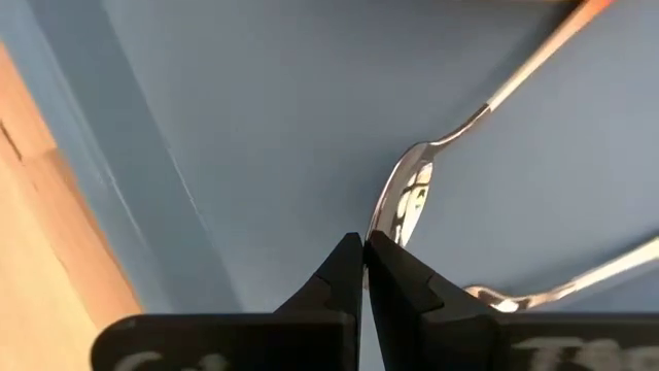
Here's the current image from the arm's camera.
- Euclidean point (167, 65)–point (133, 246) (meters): 0.062
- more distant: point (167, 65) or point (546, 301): point (546, 301)
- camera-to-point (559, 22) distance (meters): 0.114
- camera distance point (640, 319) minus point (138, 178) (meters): -0.075
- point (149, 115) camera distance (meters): 0.110
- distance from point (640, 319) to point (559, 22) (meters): 0.116
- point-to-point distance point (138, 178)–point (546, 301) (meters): 0.160
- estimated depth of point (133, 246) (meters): 0.113
